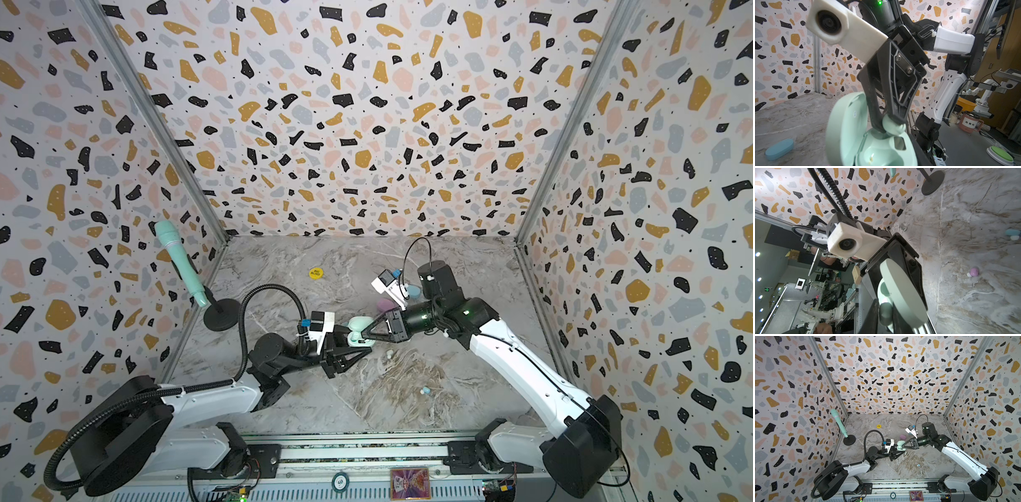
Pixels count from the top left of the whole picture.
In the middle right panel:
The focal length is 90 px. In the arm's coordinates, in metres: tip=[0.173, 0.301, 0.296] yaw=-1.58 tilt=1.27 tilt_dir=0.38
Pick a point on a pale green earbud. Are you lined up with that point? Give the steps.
Pale green earbud: at (885, 311)
Spot straight below the gripper: (968, 312)
Gap right in the picture ~ 0.006 m (measured in the arm's xy plane; from this camera angle, the point appears left of the landing spot)
Gap up in the picture ~ -0.007 m
Picture right, in the arm's axes = (cos(yaw), sin(yaw)) = (cos(-1.58), sin(-1.58)) = (-0.009, -1.000)
Picture up, in the arm's axes = (-sin(yaw), cos(yaw)) = (1.000, -0.009)
Move = gap right * picture right + gap up * picture up = 0.006 * (-0.009, -1.000) + (-0.007) * (1.000, -0.009) = (-0.007, -0.006) m
New position = tip + move = (0.173, 0.301) + (-0.007, -0.006) = (0.166, 0.295) m
Length of the move = sqrt((-0.007)**2 + (-0.006)**2) = 0.009 m
Lined up (within 0.02 m)? 0.009 < 0.02, so yes
